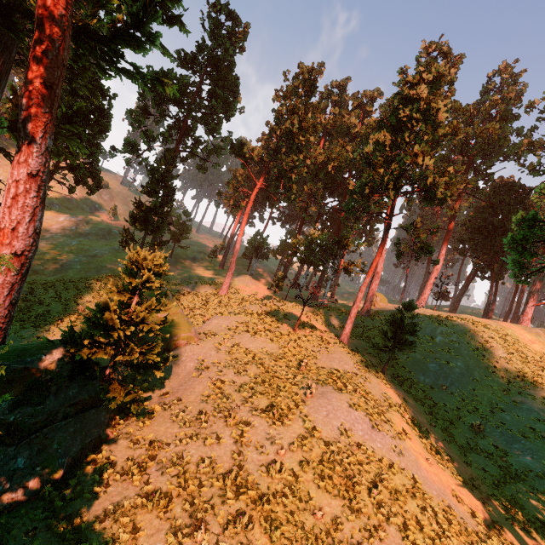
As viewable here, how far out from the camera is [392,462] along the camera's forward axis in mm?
12195

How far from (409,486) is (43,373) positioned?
1563cm

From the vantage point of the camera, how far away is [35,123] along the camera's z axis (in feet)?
36.2

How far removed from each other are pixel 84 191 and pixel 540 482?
83381 mm

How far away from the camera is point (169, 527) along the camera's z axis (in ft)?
28.7

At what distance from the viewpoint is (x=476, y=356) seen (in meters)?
25.5

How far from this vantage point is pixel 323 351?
65.6 ft

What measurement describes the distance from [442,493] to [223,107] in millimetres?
39693

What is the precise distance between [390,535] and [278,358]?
9.88 metres

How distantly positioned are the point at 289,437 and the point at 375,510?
12.9 feet

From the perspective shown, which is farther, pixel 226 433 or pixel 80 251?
pixel 80 251

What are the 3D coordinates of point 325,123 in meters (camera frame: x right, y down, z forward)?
(8.76, -24.47, 44.88)

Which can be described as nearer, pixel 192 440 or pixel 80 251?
pixel 192 440

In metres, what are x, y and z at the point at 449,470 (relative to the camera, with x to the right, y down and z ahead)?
(9.45, 10.59, 14.57)

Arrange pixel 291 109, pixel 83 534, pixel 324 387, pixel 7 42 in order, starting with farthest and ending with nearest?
pixel 291 109
pixel 7 42
pixel 324 387
pixel 83 534

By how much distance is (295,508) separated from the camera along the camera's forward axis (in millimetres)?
9578

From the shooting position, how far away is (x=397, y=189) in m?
21.0

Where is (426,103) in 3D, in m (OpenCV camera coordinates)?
(11.81, -12.99, 20.94)

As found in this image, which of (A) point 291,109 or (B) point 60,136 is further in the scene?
(A) point 291,109

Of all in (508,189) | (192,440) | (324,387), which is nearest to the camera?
(192,440)

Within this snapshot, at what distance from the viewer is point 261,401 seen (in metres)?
13.8

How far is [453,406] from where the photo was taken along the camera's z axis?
21172mm

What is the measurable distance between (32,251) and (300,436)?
14744 millimetres
